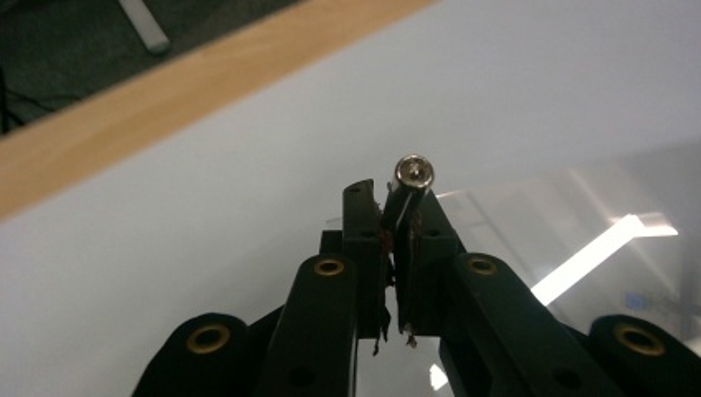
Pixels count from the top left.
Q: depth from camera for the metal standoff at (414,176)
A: 0.078 m
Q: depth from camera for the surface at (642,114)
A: 0.239 m
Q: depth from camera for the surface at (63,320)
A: 0.182 m
